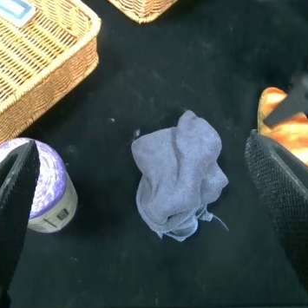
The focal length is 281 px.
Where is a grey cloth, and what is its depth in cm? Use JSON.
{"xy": [181, 174], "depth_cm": 27.1}
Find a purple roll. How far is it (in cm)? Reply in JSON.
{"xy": [47, 188], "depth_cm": 20.3}
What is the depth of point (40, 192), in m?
0.201
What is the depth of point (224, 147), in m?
0.348
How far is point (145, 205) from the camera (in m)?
0.278
